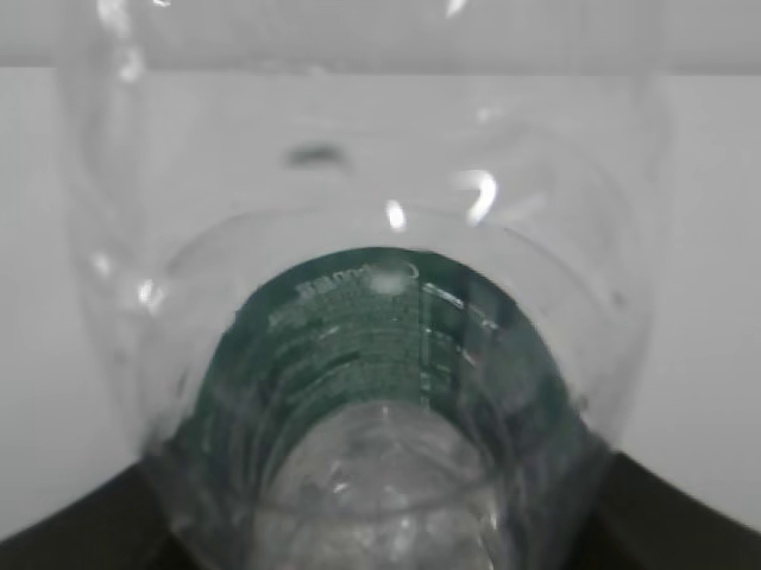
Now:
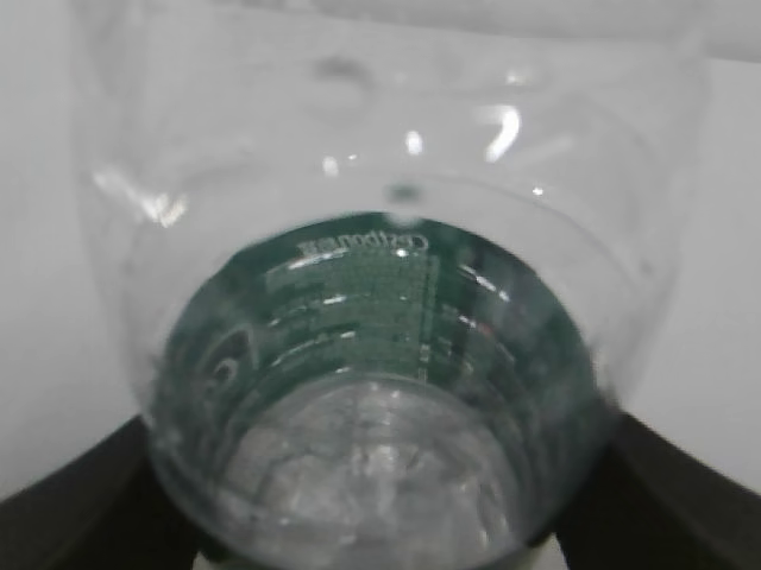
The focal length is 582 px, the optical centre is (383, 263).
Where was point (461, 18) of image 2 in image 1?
[451, 60]
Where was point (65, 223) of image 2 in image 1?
[66, 319]
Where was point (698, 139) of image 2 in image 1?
[704, 166]
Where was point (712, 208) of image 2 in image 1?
[725, 242]
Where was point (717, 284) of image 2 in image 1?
[738, 328]
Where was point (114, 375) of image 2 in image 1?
hidden
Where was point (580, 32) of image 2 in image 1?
[572, 62]
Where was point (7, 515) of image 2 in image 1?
on the gripper
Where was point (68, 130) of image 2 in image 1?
[66, 218]
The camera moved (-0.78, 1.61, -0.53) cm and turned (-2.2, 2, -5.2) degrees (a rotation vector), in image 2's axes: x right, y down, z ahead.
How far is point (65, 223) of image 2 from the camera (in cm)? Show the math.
Match in image 1: (66, 319)
Lens distortion: small
With the camera's turn undone = (66, 319) rotated by (2.2, -2, 5.2) degrees = (37, 267)
Parallax in y = 267 - 223 = 44 px
Pixels from centre = 267 - 263 = 4 px
Depth = (focal length × move down - pixels from centre × move ahead) / parallax = (582 × 1.61 - 4 × (-0.53)) / 44 = (937.02 - (-2.12)) / 44 = 939.14 / 44 = 21.3 cm
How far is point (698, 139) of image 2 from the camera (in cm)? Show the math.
Match in image 1: (704, 166)
Lens distortion: small
With the camera's turn undone = (704, 166) rotated by (2.2, -2, 5.2) degrees = (688, 173)
Parallax in y = 173 - 139 = 34 px
Pixels from centre = 173 - 263 = -90 px
Depth = (focal length × move down - pixels from centre × move ahead) / parallax = (582 × 1.61 - (-90) × (-0.53)) / 34 = (937.02 - 47.7) / 34 = 889.32 / 34 = 26.2 cm
